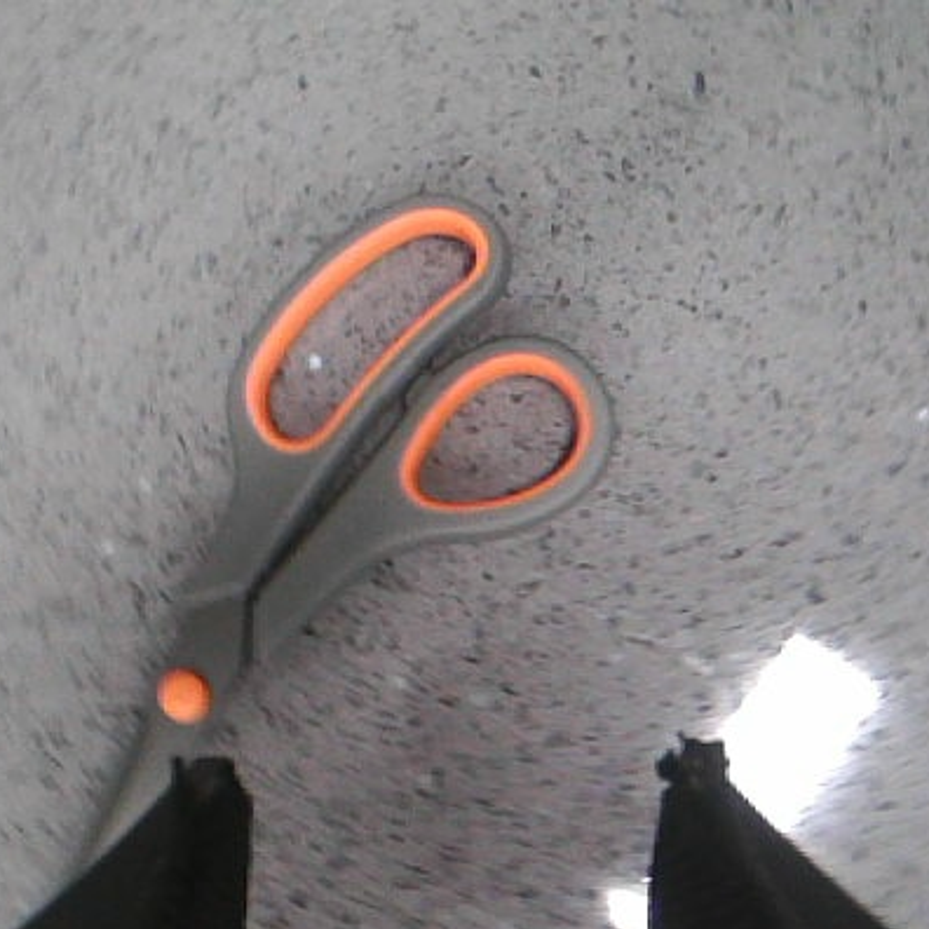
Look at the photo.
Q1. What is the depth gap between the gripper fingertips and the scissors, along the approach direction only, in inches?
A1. 5 inches

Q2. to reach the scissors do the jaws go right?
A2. no

